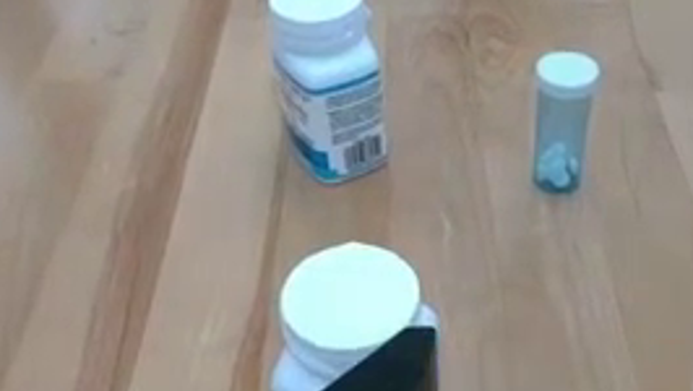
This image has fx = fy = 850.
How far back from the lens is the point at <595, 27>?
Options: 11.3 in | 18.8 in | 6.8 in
18.8 in
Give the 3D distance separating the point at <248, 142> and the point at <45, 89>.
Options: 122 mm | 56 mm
122 mm
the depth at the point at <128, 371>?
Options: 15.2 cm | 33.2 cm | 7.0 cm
33.2 cm
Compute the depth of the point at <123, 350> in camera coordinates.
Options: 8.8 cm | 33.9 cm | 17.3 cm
33.9 cm
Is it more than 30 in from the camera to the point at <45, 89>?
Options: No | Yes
No
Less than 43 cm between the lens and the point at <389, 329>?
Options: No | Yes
Yes
